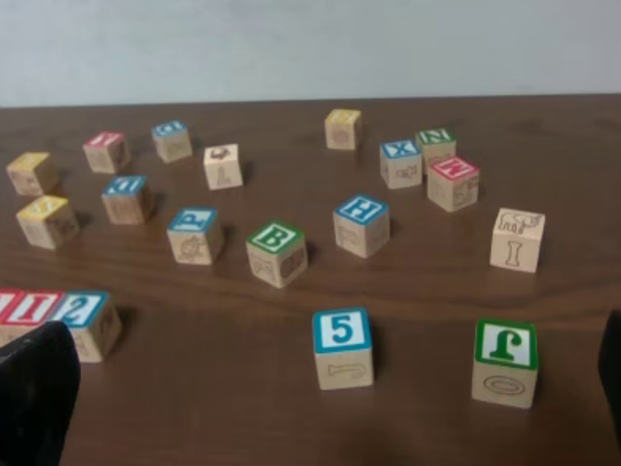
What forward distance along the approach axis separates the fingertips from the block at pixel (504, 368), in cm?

11.9 cm

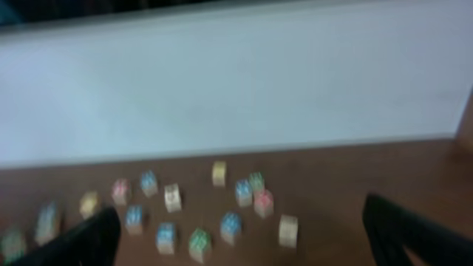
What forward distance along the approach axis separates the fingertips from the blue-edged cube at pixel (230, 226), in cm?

26.1 cm

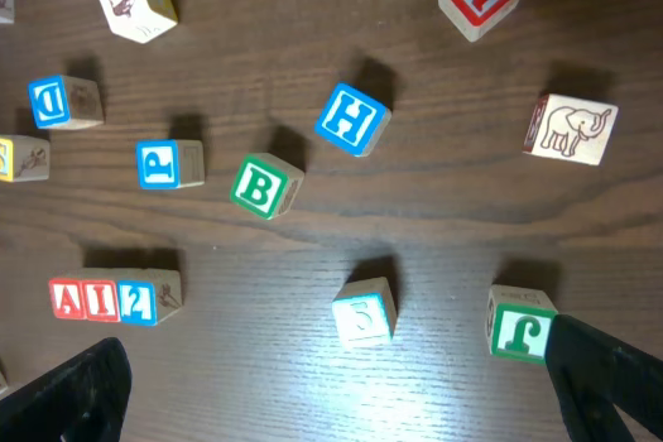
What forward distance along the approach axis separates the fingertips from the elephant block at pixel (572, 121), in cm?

12.1 cm

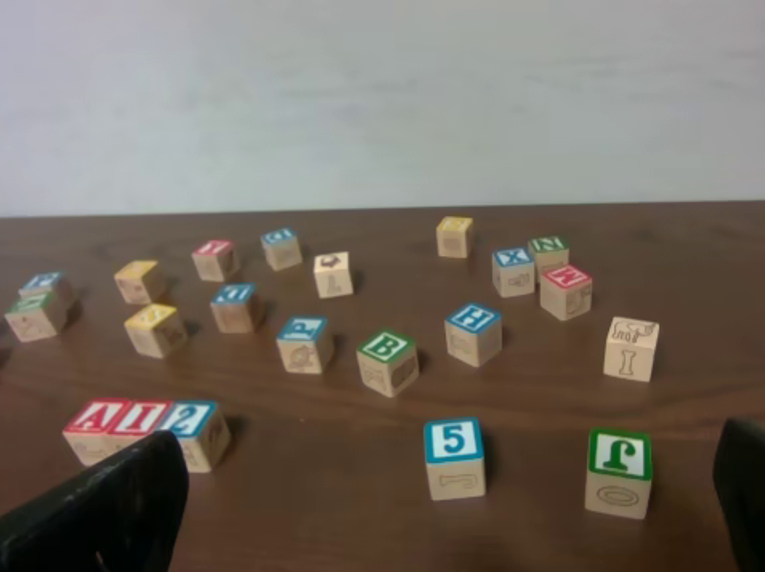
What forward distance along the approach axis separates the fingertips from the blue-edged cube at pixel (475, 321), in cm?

25.5 cm

